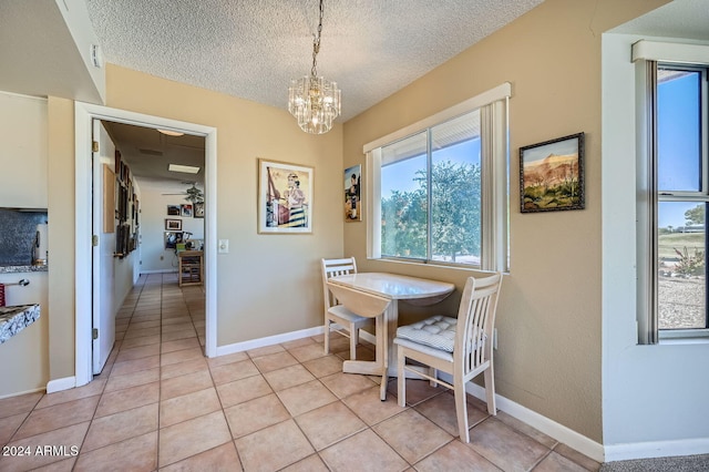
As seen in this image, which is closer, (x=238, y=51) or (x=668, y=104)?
(x=668, y=104)

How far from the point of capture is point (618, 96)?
138cm

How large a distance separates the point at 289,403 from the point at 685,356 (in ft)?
7.32

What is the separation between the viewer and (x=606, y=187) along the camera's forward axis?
1370 mm

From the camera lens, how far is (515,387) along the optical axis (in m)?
1.70

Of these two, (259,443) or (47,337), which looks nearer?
(259,443)

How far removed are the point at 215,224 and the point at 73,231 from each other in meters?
0.94

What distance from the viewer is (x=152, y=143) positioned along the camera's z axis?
3.91 m

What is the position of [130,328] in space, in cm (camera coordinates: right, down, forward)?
(-268, 110, 327)

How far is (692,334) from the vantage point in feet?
4.79

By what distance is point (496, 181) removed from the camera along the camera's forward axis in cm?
180

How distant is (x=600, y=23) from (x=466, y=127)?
0.83 meters

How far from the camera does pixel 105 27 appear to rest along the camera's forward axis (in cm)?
174

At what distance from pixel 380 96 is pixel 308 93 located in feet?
3.78

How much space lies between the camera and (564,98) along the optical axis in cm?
150

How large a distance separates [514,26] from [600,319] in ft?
5.82

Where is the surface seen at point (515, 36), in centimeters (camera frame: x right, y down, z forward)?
(100, -125, 171)

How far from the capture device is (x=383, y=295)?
183 centimetres

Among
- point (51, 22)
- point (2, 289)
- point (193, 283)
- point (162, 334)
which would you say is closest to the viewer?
point (51, 22)

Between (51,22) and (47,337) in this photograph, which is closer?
(51,22)

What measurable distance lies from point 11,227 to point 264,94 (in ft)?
7.04

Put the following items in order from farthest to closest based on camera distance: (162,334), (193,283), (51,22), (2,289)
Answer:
(193,283) → (162,334) → (2,289) → (51,22)

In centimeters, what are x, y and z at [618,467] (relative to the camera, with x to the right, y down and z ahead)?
(126, 110, 131)
